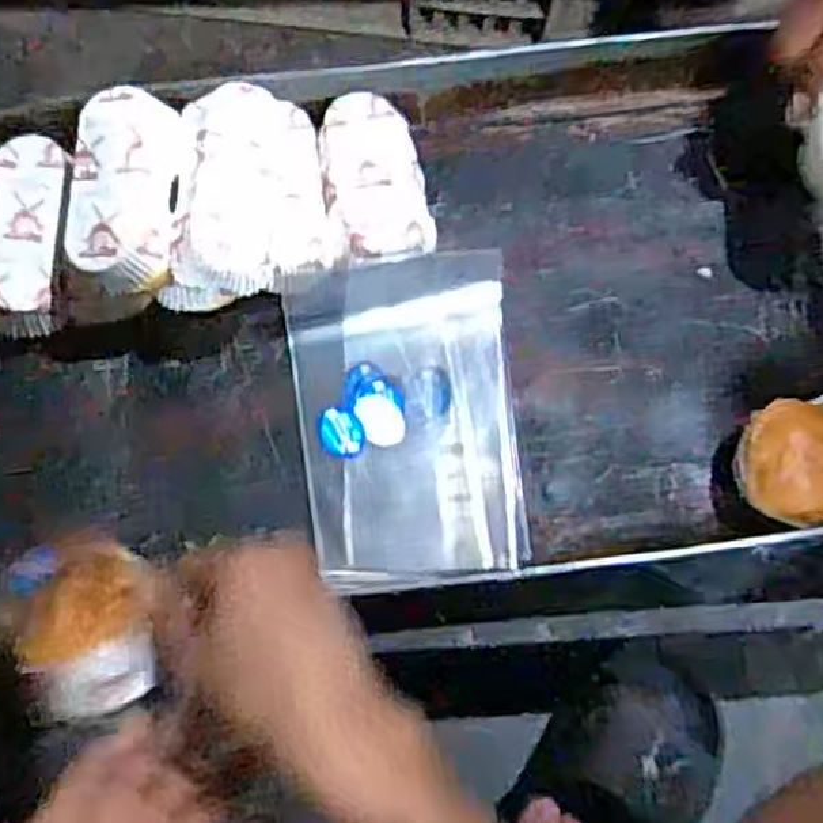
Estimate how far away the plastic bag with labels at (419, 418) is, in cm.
68.0
